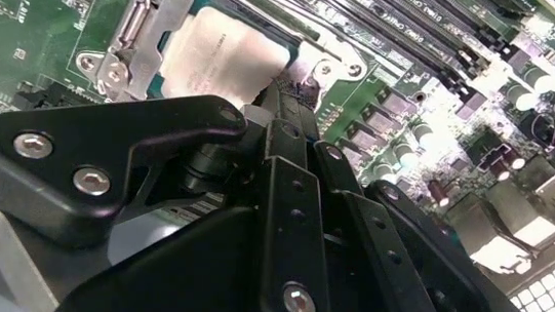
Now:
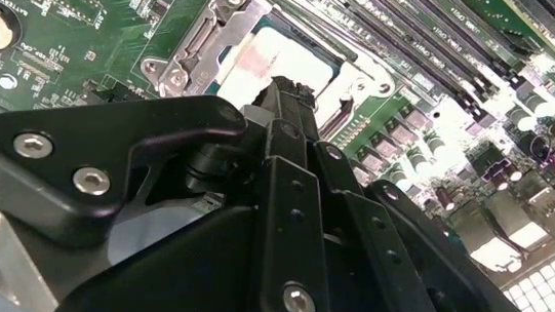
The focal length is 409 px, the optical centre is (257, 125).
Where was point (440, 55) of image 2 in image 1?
[416, 28]
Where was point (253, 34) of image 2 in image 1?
[193, 15]
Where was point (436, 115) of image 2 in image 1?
[419, 98]
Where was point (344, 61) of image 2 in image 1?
[302, 40]
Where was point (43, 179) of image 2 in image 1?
on the gripper
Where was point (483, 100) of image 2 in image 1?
[471, 76]
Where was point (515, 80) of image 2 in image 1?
[506, 50]
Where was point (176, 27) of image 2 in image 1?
[109, 14]
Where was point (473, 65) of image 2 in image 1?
[457, 36]
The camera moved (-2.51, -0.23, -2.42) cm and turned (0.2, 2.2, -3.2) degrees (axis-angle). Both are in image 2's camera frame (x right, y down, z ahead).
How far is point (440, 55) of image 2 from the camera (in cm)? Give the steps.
Same point in image 1: (416, 28)
Lens distortion: small
Corrected for the turn = (416, 28) rotated by (-0.2, -2.2, 3.2) degrees = (403, 39)
Parallax in x = 403 − 440 = -37 px
Pixels from centre = 403 − 257 = 146 px
Depth = (focal length × move right − pixels from centre × move ahead) / parallax = (409 × (-2.51) − 146 × (-2.42)) / (-37) = (-1026.59 − (-353.32)) / (-37) = -673.27 / (-37) = 18.2 cm
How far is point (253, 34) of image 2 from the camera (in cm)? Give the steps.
Same point in image 1: (193, 15)
Lens distortion: small
Corrected for the turn = (193, 15) rotated by (-0.2, -2.2, 3.2) degrees = (183, 12)
Parallax in x = 183 − 253 = -70 px
Pixels from centre = 183 − 257 = -74 px
Depth = (focal length × move right − pixels from centre × move ahead) / parallax = (409 × (-2.51) − (-74) × (-2.42)) / (-70) = (-1026.59 − 179.08) / (-70) = -1205.67 / (-70) = 17.2 cm
